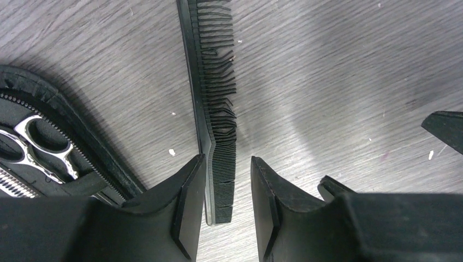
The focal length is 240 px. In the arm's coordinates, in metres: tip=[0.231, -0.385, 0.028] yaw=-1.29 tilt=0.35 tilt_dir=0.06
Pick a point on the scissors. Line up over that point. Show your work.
Scissors: pixel (28, 159)
Where the gripper would land: (225, 152)
Gap right in the picture ≈ -0.118 m
Gap up in the picture ≈ 0.007 m, after correcting for the viewing angle (in raw pixels, the point is below the landing spot)
Picture right, in the arm's axes = (cos(yaw), sin(yaw)) = (cos(-1.29), sin(-1.29)) = (0.277, -0.961)
Picture up, in the arm's axes = (-sin(yaw), cos(yaw)) = (0.961, 0.277)
Move = gap right * picture right + gap up * picture up = -0.118 * (0.277, -0.961) + 0.007 * (0.961, 0.277) = (-0.026, 0.115) m
Goal = tip + move = (0.231, -0.385) + (-0.026, 0.115) = (0.205, -0.270) m
Length of the move = sqrt((-0.026)^2 + 0.115^2) = 0.118 m
Lined up to begin with (within 0.02 m)? 0.118 >= 0.02, so no
